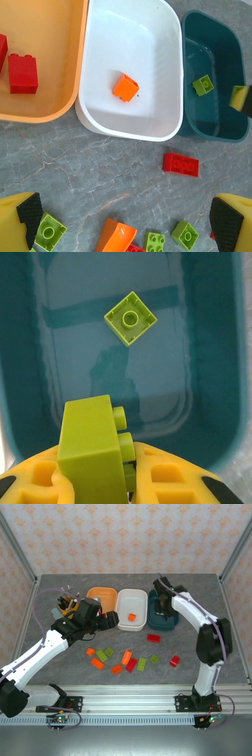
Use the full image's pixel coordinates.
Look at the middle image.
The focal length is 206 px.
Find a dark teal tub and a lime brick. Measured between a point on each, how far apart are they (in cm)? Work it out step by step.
Dark teal tub: pixel (6, 357), depth ≈ 14.2 cm
Lime brick: pixel (86, 435), depth ≈ 6.7 cm
Offset across the image ≈ 7.2 cm
Depth offset = 14.2 − 6.7 = 7.5 cm
Distance = √(offset across the image² + depth offset²) = √(7.2² + 7.5²) = 10.4 cm
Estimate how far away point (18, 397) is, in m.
0.152
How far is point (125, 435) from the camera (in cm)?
7.1
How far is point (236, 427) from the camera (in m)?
0.136
